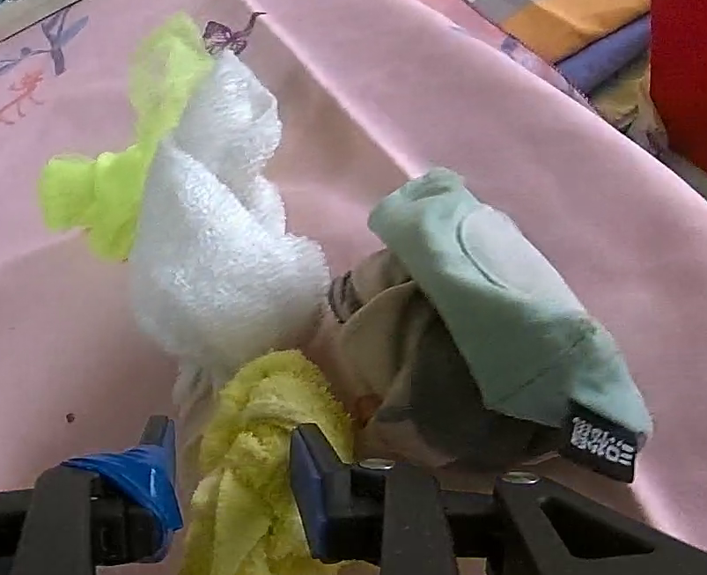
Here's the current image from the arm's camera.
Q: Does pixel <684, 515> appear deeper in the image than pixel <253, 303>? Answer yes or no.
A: No.
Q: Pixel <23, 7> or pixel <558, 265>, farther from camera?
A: pixel <23, 7>
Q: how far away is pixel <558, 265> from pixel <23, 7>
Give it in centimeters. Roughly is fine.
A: 52
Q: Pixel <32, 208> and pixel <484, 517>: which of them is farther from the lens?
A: pixel <32, 208>
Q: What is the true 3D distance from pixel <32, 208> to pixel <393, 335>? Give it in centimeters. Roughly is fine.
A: 27
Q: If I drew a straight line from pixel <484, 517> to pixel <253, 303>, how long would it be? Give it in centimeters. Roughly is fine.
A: 13
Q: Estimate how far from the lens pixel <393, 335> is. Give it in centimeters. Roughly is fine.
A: 17
